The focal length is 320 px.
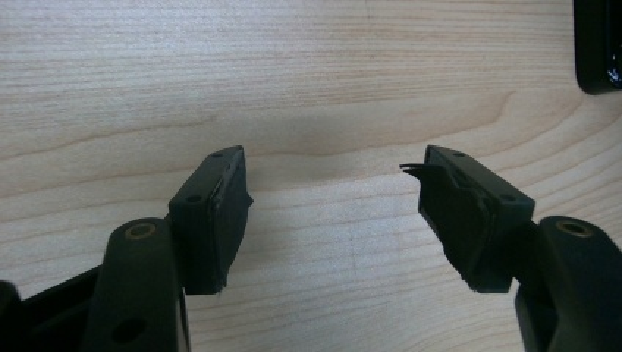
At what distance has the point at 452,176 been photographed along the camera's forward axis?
8.7cm

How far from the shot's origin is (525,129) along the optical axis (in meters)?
0.15

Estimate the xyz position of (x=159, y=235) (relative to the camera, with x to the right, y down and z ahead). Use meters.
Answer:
(-0.033, 0.013, 0.068)

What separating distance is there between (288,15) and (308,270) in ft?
0.32

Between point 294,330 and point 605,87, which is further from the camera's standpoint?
point 605,87

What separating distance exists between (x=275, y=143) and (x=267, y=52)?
0.110ft

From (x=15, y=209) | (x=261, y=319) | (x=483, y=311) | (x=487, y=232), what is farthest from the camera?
(x=483, y=311)

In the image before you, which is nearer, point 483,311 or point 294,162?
point 294,162

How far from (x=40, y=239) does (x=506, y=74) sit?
19.7 centimetres

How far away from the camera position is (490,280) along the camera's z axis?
7.7cm

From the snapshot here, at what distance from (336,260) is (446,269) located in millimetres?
55

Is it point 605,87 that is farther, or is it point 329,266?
point 605,87

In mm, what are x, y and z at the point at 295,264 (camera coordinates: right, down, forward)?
(-5, 35, 124)

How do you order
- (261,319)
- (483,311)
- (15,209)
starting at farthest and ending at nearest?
(483,311)
(261,319)
(15,209)

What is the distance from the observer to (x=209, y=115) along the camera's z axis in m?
0.11

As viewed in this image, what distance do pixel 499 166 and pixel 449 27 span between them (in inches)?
2.69

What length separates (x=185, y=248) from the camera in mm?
73

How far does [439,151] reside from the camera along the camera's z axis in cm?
9.7

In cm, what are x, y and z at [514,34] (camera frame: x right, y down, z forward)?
(9.6, -6.6, 14.8)

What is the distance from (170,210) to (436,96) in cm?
11.7

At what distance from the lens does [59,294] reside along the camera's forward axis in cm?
6.3

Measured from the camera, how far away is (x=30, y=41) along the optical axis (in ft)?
0.32

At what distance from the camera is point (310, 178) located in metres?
0.12
